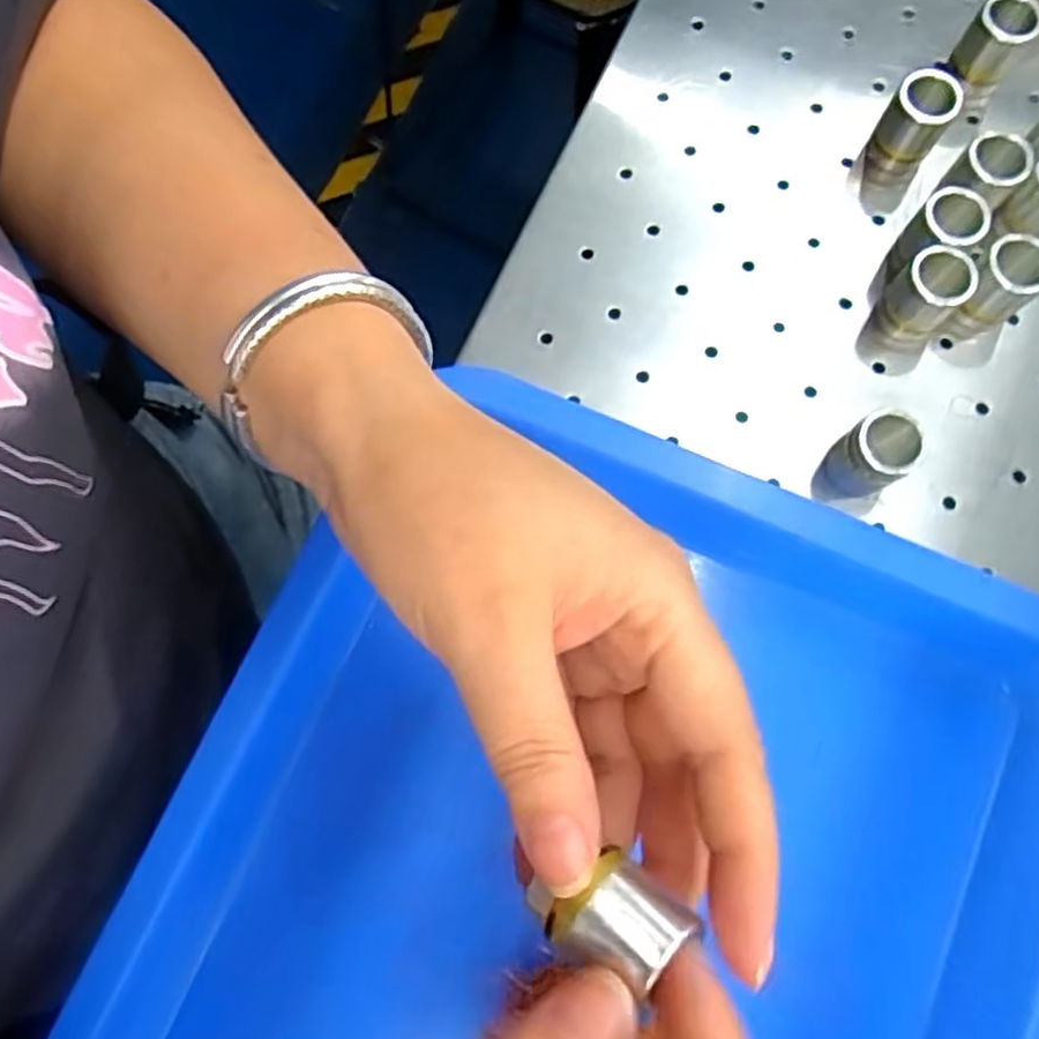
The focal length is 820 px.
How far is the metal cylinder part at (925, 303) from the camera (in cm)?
29.6
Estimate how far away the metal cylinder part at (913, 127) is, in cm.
31.2
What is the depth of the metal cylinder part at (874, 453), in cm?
28.1
